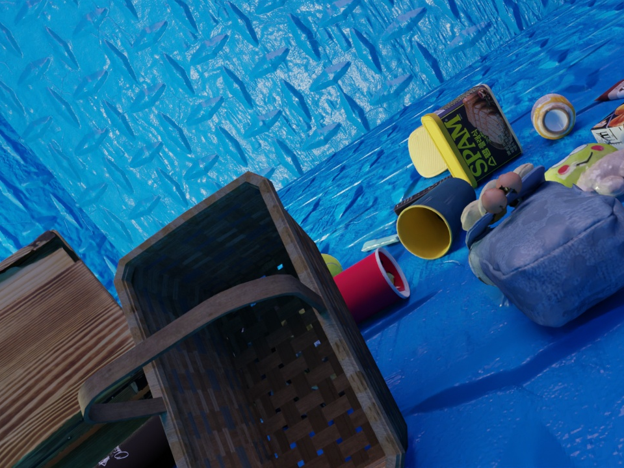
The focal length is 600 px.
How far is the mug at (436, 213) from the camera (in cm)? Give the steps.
Opposite edges: (456, 177), (414, 255)
Real size ~ 12.0 cm
Size in the image = sqrt((456 - 414)**2 + (255 - 177)**2) = 89 px
Depth = focal length * real size / size in the image = 600 * 12.0 / 89 = 80.9 cm
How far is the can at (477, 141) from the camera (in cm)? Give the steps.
Opposite edges: (451, 101), (492, 173)
Real size ~ 13.2 cm
Size in the image = sqrt((492 - 451)**2 + (173 - 101)**2) = 83 px
Depth = focal length * real size / size in the image = 600 * 13.2 / 83 = 95.4 cm
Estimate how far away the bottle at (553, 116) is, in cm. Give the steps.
Opposite edges: (553, 93), (553, 140)
Real size ~ 7.2 cm
Size in the image = 140 - 93 = 47 px
Depth = focal length * real size / size in the image = 600 * 7.2 / 47 = 91.9 cm
